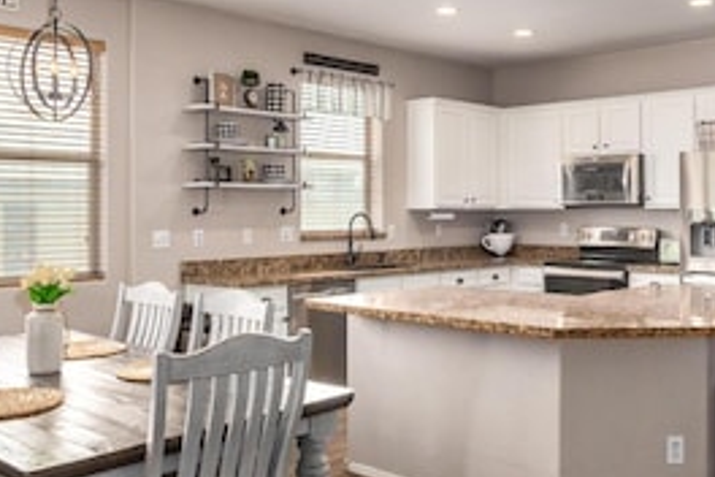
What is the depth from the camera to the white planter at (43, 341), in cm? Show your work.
Edges: (45, 305), (44, 377)
True size parallel to the image plane ≈ 25.5 cm
Size in pixels = √((45 - 44)² + (377 - 305)²) = 72 px
Focal length ≈ 820 px
Depth = focal length · true size / size in pixels = 820 · 25.5 / 72 = 290.4 cm
